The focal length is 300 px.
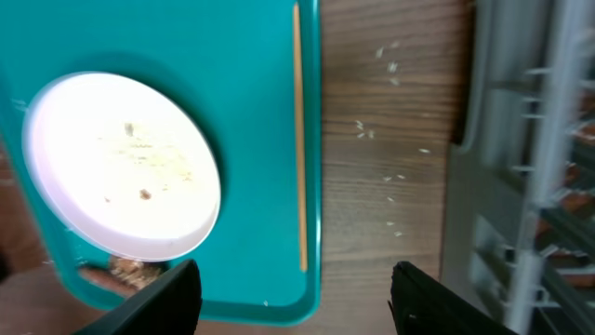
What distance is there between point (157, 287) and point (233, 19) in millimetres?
210

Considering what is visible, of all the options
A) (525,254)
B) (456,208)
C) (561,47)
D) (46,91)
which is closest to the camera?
(561,47)

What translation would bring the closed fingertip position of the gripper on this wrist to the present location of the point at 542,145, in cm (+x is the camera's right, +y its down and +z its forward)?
(11.6, -4.5, 4.5)

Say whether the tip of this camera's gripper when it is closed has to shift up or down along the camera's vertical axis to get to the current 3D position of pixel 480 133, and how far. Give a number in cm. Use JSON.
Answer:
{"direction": "up", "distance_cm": 5.6}

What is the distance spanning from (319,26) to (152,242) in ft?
0.863

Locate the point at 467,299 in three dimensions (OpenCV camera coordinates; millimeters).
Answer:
(134, 103, 232)

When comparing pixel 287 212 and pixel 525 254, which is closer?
pixel 525 254

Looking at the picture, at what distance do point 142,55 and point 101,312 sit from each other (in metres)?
0.341

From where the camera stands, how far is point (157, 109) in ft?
0.848

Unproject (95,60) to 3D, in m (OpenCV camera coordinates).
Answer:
(-0.172, -0.091, 0.257)

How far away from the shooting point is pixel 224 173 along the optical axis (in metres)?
0.282

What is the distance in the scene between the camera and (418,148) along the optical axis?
24.9cm

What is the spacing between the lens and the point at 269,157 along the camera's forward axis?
26.9cm

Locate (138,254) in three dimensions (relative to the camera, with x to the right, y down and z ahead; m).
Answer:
(-0.162, 0.091, 0.311)

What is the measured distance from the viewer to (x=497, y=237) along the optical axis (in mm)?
188

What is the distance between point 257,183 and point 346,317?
0.605 feet

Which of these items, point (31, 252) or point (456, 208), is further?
point (31, 252)

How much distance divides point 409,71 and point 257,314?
11.60 inches

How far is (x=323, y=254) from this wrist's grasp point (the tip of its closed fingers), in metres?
0.218

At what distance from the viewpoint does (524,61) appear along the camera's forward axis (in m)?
0.157

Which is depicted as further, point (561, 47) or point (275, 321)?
point (275, 321)

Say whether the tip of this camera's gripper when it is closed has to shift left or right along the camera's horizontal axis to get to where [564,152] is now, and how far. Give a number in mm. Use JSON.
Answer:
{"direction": "right", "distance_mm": 124}

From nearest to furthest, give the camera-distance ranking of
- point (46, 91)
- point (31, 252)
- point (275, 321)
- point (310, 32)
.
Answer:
point (310, 32)
point (46, 91)
point (275, 321)
point (31, 252)

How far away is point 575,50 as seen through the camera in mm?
121

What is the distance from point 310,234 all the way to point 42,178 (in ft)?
0.868

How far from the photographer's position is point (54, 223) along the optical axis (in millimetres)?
330

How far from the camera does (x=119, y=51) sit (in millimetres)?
251
